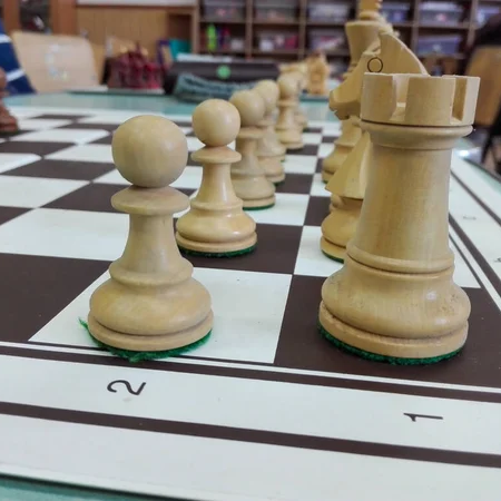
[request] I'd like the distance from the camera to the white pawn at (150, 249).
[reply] roughly 0.230 metres
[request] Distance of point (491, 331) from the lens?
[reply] roughly 0.242 metres
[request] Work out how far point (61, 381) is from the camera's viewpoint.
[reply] roughly 0.212 metres
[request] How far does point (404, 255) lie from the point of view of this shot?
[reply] roughly 0.228 metres
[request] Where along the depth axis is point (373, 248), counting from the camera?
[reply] roughly 0.231 metres
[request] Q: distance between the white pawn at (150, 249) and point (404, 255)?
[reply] roughly 0.064 metres
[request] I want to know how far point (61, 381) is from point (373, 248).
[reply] roughly 0.084 metres
